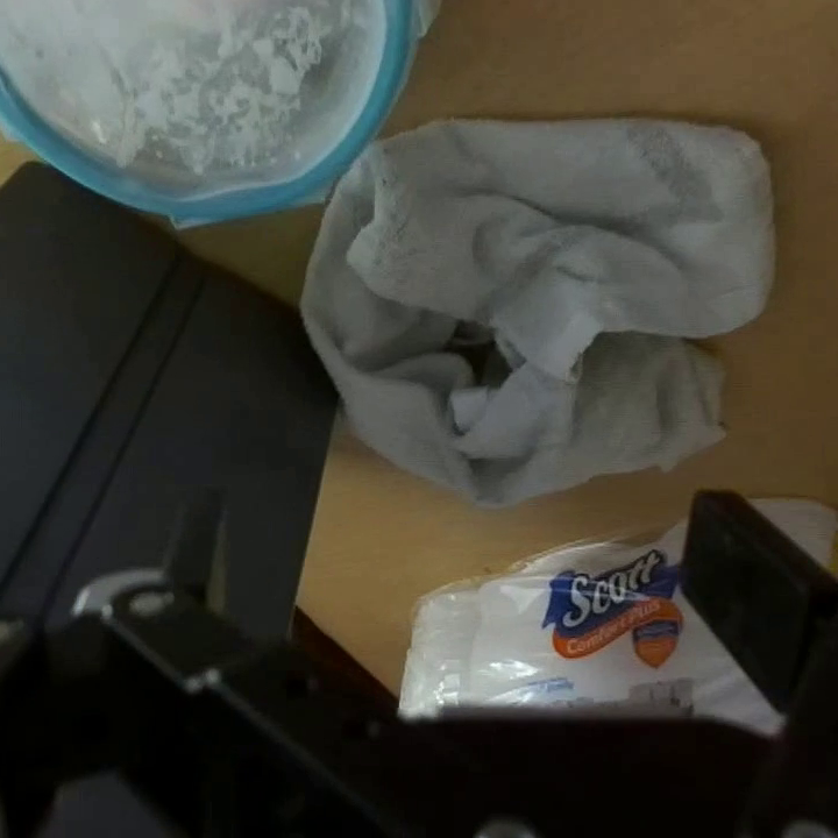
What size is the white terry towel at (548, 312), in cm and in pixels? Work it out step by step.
True size ≈ 19.1 cm
Edges: (304, 316), (760, 309)
Size in pixels = √((760 − 304)² + (316 − 309)²) = 456 px
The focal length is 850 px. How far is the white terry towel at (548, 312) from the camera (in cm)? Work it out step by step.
Distance = focal length × true size ÷ size in pixels = 850 × 19.1 ÷ 456 = 35.6 cm
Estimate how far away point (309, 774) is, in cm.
8.0
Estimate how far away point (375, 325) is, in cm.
38.6
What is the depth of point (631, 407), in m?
0.38
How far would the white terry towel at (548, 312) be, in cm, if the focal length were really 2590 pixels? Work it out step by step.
Distance = focal length × true size ÷ size in pixels = 2590 × 19.1 ÷ 456 = 108.5 cm
